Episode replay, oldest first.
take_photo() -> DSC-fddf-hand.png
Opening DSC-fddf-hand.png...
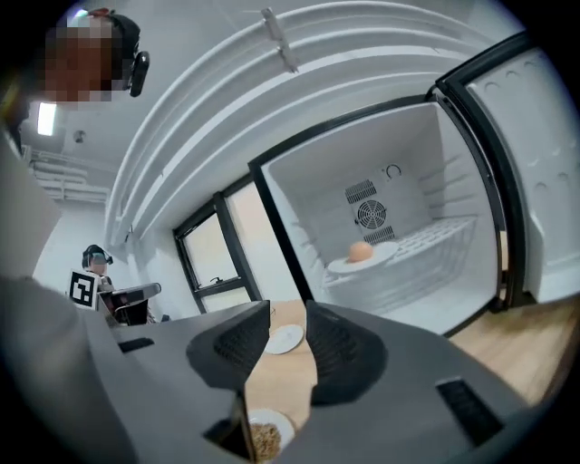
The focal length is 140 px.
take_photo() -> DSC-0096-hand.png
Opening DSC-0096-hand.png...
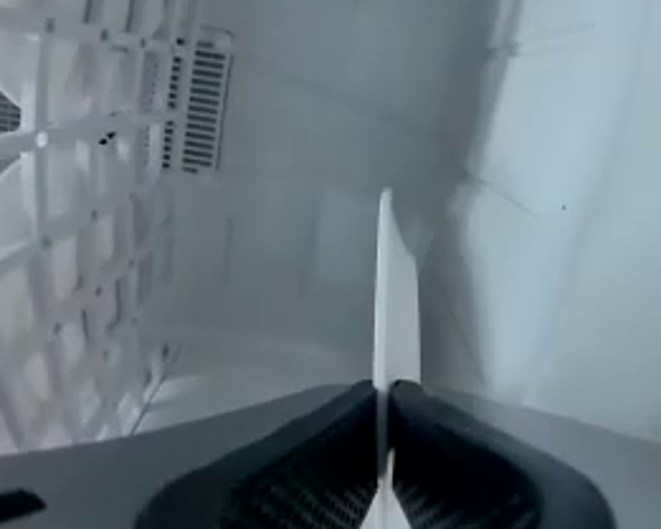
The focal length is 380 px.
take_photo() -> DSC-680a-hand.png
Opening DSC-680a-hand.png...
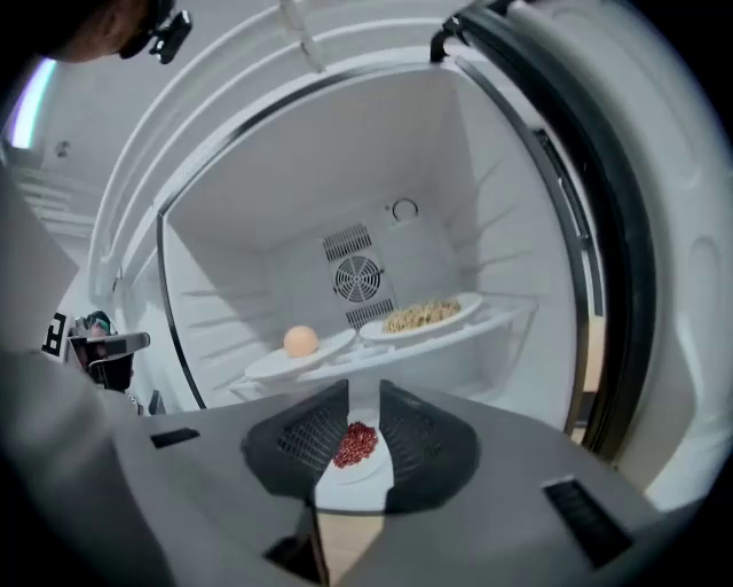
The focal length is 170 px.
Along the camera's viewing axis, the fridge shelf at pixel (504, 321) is 5.1 in out.
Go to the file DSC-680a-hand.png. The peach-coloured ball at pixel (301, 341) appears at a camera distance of 8.2 in.
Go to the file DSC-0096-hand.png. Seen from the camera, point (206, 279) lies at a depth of 11.1 in.
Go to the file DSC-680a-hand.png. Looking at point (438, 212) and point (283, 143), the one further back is point (438, 212).
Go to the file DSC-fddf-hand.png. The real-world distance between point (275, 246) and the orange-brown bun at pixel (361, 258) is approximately 35.8 in.
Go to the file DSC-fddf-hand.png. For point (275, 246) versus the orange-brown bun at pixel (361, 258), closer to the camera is the orange-brown bun at pixel (361, 258).
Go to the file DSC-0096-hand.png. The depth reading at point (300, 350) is 11.9 in.
